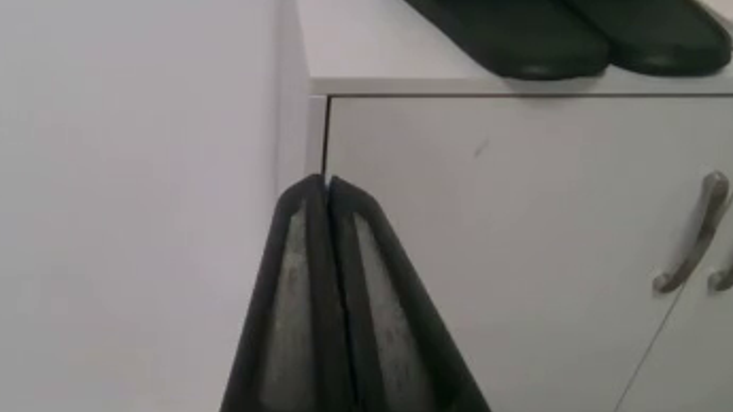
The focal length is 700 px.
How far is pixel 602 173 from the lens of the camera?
1.227ft

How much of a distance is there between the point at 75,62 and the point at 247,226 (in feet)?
0.72

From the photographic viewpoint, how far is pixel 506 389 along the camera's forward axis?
48.0 centimetres

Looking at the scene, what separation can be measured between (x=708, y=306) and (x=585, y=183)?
0.484 ft

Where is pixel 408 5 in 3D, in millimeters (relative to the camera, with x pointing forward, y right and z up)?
(387, 20, 109)

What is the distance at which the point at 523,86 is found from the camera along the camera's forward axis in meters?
0.33

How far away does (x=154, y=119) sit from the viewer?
1.924ft

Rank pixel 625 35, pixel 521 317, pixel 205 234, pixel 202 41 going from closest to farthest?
pixel 625 35 < pixel 521 317 < pixel 202 41 < pixel 205 234

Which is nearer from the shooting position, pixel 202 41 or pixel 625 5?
pixel 625 5

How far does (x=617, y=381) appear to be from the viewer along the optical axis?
1.622ft

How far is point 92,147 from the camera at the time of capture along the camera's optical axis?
1.944 ft

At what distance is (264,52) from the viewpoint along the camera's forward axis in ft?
1.86

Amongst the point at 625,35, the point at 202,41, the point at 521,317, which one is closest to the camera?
the point at 625,35

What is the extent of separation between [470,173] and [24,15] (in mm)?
381

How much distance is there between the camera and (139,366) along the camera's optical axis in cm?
76.9

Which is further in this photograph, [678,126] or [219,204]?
[219,204]

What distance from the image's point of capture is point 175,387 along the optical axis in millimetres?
801

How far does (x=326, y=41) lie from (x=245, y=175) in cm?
31.3

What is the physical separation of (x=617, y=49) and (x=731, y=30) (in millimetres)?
73

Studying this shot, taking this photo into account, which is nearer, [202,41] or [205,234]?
[202,41]

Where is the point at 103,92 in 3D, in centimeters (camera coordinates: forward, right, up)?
(56.4, -22.4, 9.6)

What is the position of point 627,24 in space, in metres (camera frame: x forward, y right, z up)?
(0.357, 0.123, 0.087)

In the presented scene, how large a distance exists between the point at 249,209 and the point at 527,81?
37.9cm
